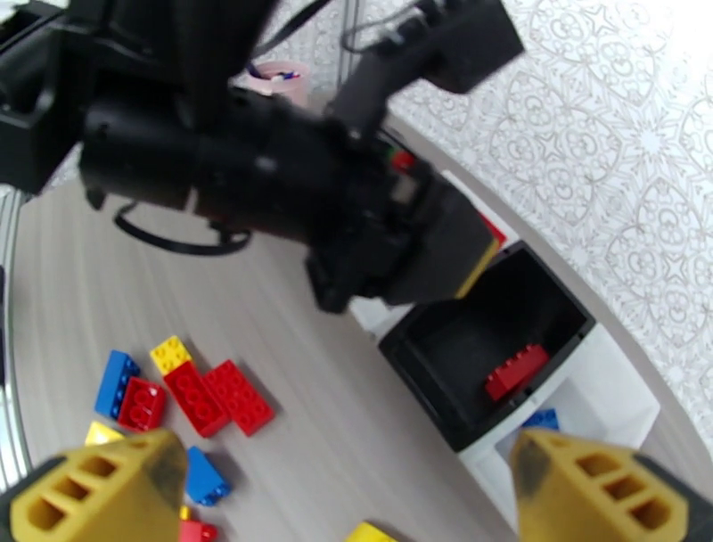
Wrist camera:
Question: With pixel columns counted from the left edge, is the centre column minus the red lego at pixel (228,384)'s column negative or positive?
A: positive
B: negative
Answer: A

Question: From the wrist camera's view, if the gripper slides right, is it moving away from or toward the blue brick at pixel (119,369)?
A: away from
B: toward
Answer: A

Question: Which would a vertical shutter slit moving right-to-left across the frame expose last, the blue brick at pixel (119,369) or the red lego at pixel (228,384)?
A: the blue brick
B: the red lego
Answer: A

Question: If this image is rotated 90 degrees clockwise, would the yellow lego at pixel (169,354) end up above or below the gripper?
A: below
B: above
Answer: B

